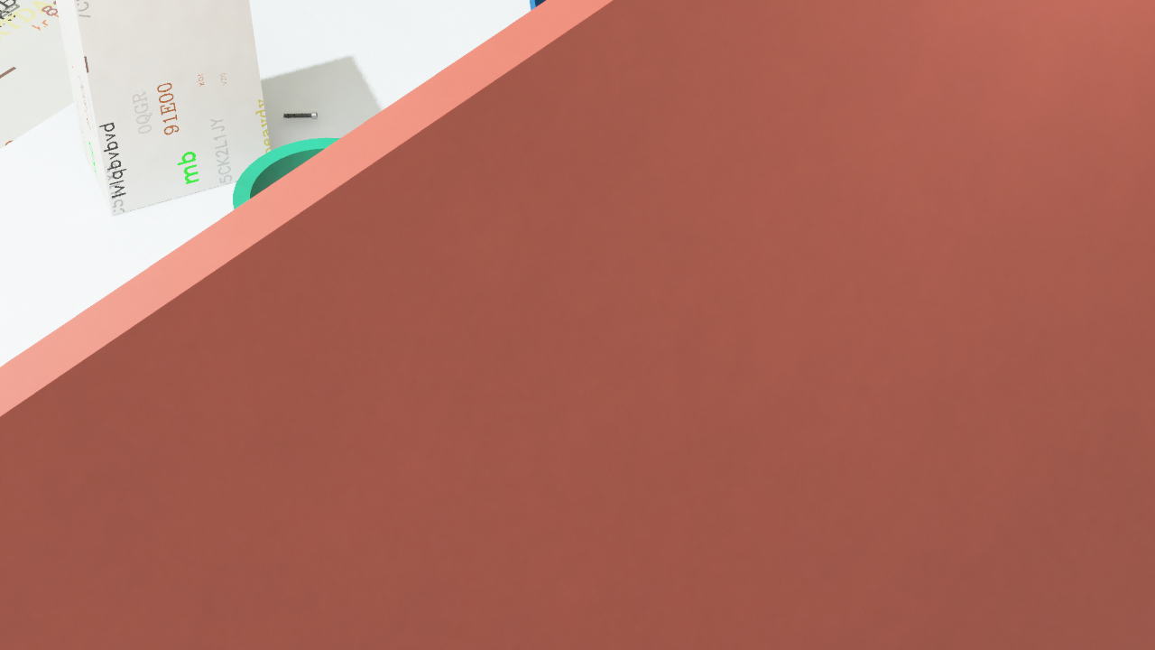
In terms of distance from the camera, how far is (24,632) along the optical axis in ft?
4.815

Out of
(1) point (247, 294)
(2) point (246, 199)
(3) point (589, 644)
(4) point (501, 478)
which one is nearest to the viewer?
(1) point (247, 294)

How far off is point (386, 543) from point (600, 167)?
0.172m

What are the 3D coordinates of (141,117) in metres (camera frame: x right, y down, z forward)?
(-0.247, -0.117, 2.291)

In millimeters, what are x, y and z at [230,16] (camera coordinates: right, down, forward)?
(-194, -172, 2270)

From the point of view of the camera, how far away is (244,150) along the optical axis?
2332mm

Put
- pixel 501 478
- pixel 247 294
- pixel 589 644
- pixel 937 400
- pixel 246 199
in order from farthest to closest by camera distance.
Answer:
pixel 246 199 > pixel 937 400 > pixel 589 644 > pixel 501 478 > pixel 247 294

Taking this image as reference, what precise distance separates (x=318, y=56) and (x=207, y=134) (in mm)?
138

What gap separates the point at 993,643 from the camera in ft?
6.703

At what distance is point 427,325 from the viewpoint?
1.568 meters

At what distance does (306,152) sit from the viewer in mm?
2286

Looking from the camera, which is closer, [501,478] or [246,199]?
[501,478]

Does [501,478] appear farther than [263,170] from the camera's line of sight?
No

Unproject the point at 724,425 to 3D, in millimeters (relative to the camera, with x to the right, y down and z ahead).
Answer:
(64, 44, 1761)

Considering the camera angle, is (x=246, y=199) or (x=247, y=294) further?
(x=246, y=199)

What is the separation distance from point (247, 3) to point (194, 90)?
0.205 ft

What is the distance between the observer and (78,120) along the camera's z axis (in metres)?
2.354

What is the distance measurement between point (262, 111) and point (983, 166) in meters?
0.613

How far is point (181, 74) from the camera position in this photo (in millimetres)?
2283

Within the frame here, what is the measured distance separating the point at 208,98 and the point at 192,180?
56 millimetres

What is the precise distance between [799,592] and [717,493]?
0.113 m

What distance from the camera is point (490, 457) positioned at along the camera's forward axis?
163.9 centimetres

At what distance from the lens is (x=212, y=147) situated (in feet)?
7.620
